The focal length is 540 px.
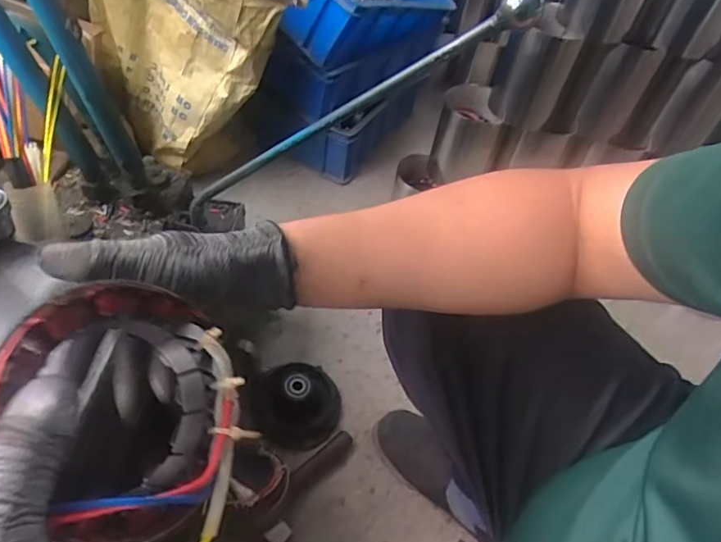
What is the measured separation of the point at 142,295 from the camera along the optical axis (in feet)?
0.84

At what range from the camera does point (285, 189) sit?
1206 mm

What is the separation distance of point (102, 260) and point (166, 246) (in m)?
0.04

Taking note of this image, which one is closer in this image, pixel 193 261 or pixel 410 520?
pixel 193 261

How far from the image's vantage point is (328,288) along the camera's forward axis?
383 millimetres

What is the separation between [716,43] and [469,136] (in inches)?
14.84

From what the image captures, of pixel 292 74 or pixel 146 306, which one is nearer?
pixel 146 306

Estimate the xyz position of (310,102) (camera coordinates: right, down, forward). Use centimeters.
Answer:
(-10.6, -35.5, 112.7)

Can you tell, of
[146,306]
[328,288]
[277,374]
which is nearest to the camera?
[146,306]

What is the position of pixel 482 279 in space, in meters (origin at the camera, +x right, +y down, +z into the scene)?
(0.088, 0.006, 0.397)

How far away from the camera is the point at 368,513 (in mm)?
804

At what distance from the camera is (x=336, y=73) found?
41.86 inches

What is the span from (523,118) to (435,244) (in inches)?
25.37

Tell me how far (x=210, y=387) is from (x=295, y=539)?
575 millimetres

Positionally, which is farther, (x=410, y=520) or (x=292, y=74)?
(x=292, y=74)

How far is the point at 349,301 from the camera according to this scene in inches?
15.61

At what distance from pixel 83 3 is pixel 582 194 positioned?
102.0 cm

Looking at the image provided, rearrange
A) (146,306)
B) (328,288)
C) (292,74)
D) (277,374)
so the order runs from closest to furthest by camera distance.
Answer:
(146,306)
(328,288)
(277,374)
(292,74)

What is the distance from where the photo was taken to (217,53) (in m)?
0.94

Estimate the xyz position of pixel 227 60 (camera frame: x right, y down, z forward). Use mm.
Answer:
(-238, -376, 942)

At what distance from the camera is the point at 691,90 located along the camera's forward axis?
2.855ft

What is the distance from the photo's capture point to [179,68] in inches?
38.52

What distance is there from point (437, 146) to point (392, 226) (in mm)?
760
